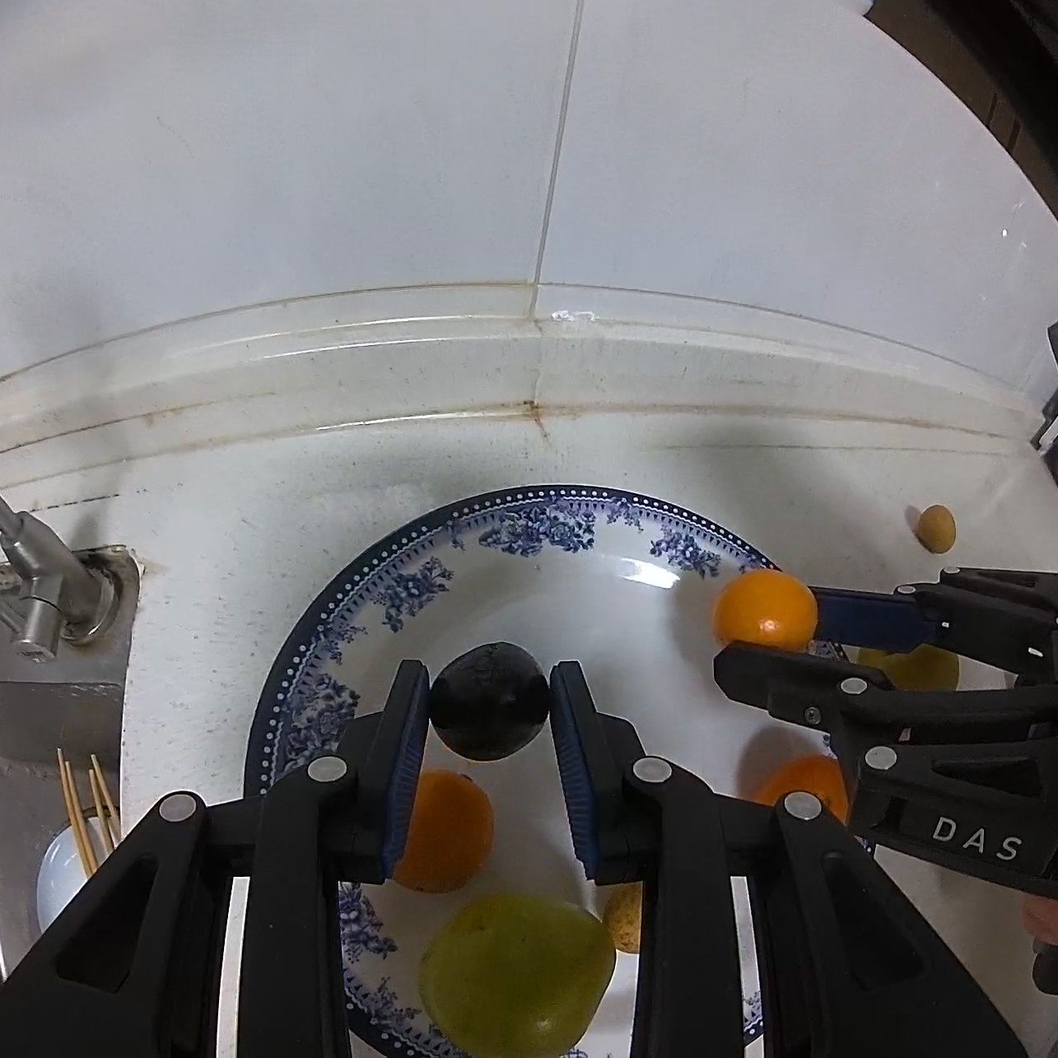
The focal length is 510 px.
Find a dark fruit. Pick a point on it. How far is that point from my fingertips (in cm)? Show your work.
Where the fingertips would meet: pixel (488, 678), depth ≈ 13.1 cm
Dark fruit: pixel (492, 695), depth ≈ 10.9 cm
Forward = object depth - fingertip depth = 10.9 - 13.1 = -2.2 cm
Right of the fingertips ≈ 0.1 cm
Down from the fingertips ≈ -0.2 cm
Total distance = sqrt(forward^2 + right^2 + down^2) = sqrt((-2.2)^2 + 0.1^2 + (-0.2)^2) = 2.2 cm
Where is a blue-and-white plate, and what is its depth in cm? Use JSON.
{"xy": [598, 576], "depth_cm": 18.3}
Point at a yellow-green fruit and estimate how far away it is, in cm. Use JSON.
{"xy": [515, 974], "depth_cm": 7.9}
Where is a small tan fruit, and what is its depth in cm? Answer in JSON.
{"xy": [625, 903], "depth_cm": 11.1}
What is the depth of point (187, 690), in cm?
15.0
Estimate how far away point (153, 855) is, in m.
0.05
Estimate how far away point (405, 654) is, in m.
0.16
